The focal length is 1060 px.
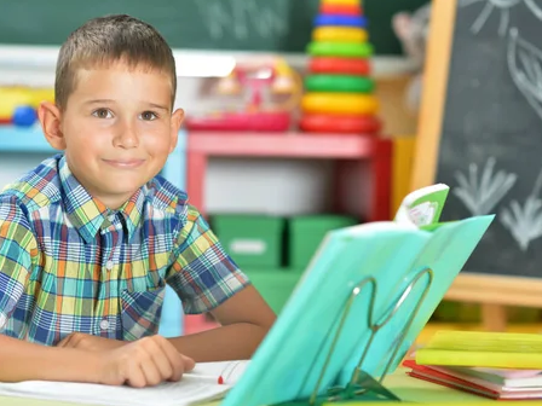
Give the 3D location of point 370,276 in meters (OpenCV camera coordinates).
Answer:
(0.08, 0.06, 0.80)

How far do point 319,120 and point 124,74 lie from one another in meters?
1.83

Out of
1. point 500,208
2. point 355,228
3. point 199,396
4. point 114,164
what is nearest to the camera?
point 355,228

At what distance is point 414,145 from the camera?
3123 mm

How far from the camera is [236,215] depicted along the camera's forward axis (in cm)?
309

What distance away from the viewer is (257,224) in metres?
3.06

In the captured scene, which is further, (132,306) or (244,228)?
(244,228)

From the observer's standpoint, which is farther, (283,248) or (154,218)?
(283,248)

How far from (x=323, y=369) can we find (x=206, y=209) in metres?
2.52

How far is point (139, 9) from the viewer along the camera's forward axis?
134 inches

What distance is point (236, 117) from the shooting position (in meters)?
3.06

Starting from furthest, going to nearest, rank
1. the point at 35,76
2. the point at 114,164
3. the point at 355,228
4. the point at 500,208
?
the point at 35,76, the point at 500,208, the point at 114,164, the point at 355,228

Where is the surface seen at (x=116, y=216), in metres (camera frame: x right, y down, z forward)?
(-0.20, 0.02, 1.38)

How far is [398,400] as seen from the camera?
91cm

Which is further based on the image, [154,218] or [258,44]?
[258,44]

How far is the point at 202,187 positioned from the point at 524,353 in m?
2.08

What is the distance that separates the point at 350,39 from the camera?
10.3 feet

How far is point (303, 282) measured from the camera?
72cm

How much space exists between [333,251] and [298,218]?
93.8 inches

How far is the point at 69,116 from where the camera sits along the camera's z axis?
134 centimetres

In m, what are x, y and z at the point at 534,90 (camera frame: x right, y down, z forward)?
(0.69, -0.30, 2.80)

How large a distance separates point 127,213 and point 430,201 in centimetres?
62

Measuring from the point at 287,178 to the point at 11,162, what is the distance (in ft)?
3.00
